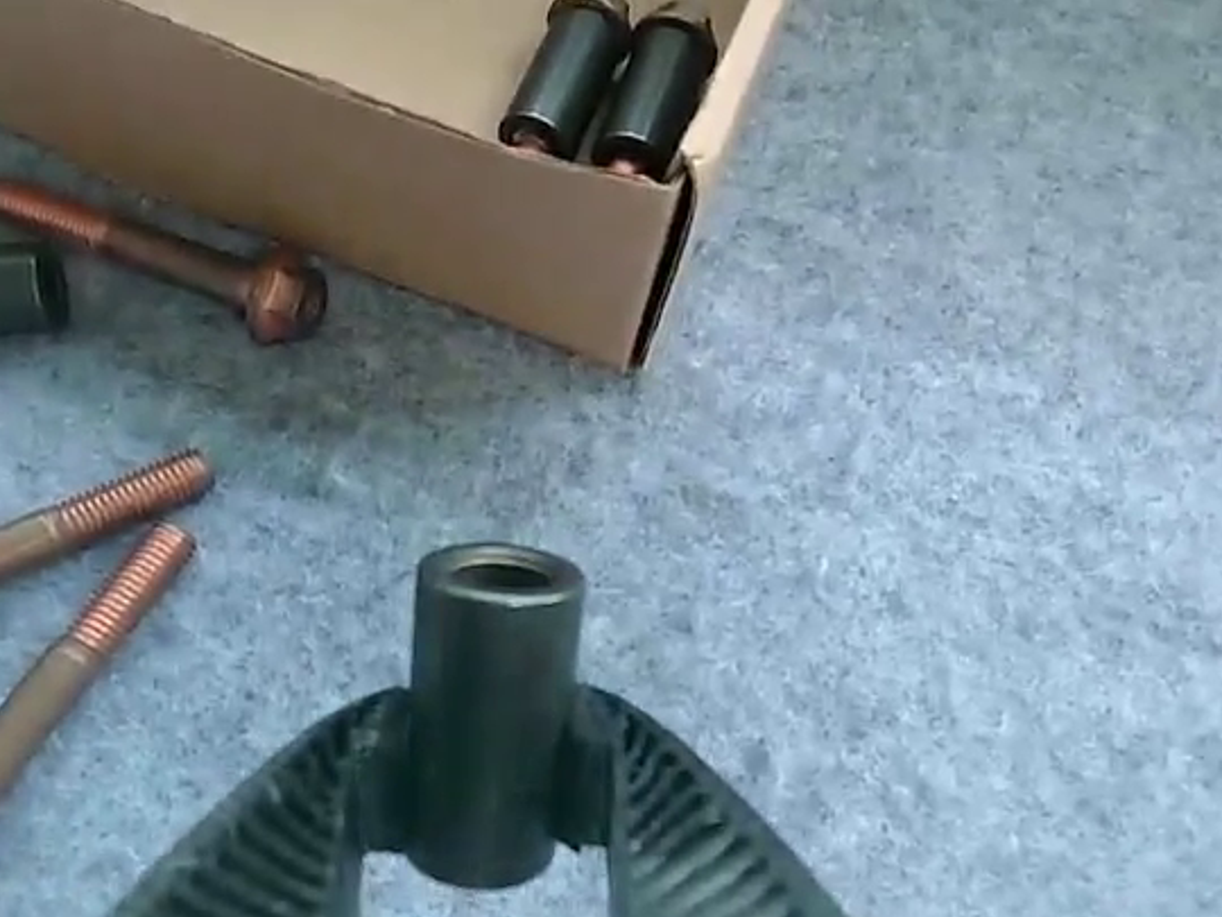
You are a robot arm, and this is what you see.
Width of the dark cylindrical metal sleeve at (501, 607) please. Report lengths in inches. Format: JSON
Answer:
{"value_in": 0.7}
